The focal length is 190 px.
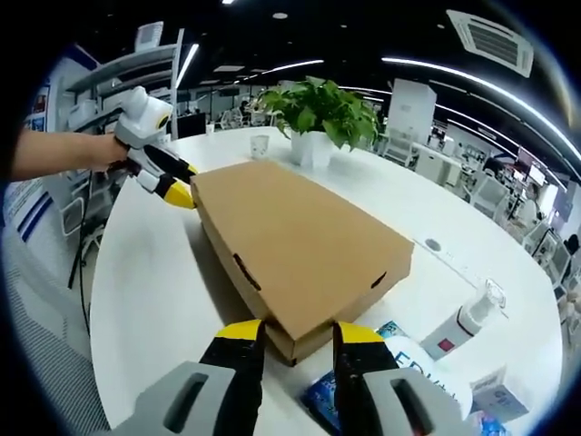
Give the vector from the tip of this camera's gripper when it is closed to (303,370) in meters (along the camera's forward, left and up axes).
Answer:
(0.022, 0.008, -0.075)

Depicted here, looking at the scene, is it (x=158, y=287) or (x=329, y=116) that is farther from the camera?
(x=329, y=116)

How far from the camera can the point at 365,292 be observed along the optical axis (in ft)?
0.387

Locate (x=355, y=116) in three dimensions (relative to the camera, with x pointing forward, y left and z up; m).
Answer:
(0.457, -0.158, 0.333)

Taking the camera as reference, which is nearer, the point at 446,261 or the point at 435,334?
the point at 435,334

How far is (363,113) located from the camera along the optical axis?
468 mm

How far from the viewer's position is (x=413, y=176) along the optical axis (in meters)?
0.739

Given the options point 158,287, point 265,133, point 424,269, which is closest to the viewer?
point 158,287

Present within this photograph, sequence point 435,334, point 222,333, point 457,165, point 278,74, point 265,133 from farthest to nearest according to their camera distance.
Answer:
point 278,74 > point 457,165 > point 265,133 > point 435,334 > point 222,333

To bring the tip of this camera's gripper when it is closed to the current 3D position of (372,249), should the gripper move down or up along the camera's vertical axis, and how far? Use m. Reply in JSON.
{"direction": "up", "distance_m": 0.042}

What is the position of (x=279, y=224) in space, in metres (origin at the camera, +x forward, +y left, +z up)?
(0.170, 0.018, 0.008)

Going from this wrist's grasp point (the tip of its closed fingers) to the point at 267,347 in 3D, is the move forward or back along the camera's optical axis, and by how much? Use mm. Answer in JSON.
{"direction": "forward", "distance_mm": 37}

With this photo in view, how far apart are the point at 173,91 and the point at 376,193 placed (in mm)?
2014

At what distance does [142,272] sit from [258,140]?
573 millimetres

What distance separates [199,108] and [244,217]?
6797 mm

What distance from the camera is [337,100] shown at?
0.449m

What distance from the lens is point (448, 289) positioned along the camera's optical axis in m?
0.236

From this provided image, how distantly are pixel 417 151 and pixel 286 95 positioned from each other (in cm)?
289.3

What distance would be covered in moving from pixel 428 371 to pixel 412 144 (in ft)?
10.658

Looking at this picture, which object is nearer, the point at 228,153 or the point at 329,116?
the point at 329,116

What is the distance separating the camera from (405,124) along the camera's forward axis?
13.093ft

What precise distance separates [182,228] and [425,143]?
5.588 meters

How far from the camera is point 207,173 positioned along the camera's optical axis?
0.882 feet

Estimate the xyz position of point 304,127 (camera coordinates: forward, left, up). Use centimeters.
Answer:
(43.1, -1.2, 26.7)

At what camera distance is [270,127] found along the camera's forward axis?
1501mm

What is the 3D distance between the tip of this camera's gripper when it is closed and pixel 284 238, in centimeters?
6.2

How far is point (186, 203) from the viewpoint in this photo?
0.225 meters
